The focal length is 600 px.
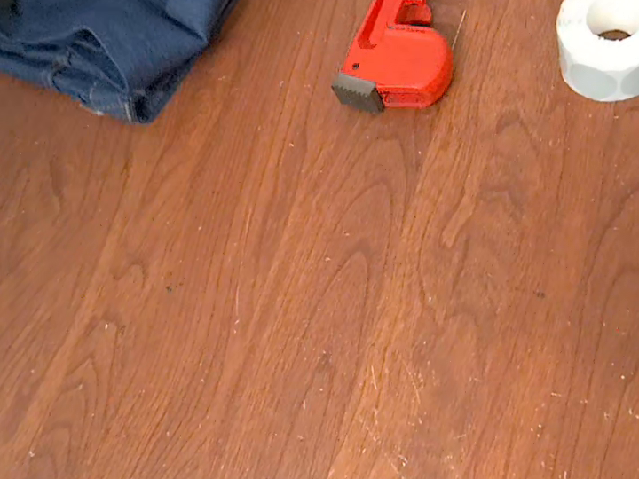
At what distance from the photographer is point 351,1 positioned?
371 mm

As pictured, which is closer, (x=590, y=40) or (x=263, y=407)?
(x=590, y=40)

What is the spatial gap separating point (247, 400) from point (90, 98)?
209 millimetres

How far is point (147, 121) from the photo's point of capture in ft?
1.31

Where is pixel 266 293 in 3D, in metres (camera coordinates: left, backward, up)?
(0.027, -0.327, -0.027)

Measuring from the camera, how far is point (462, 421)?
26.4 cm

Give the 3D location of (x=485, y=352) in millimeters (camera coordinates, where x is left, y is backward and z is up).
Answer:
(-78, -270, -49)

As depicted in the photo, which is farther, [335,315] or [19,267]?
[19,267]

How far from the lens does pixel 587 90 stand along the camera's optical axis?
0.28 meters

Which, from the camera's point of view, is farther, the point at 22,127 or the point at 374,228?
the point at 22,127

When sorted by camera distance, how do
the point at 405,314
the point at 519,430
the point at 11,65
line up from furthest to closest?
the point at 11,65
the point at 405,314
the point at 519,430

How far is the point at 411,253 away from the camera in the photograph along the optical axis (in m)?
0.30

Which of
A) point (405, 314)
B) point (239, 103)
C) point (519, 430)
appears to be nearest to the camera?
point (519, 430)

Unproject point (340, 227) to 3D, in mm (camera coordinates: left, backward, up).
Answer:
(-13, -322, 6)

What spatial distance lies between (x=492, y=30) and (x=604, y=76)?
0.08 meters

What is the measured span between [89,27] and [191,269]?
0.499 feet

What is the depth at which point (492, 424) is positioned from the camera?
259 mm

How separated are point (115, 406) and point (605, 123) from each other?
0.960ft

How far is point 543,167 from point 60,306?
28.9 cm

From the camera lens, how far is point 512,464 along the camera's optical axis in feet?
0.82

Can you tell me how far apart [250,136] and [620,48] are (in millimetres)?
209

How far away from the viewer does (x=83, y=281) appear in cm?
37.9

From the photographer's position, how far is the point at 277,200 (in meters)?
0.34
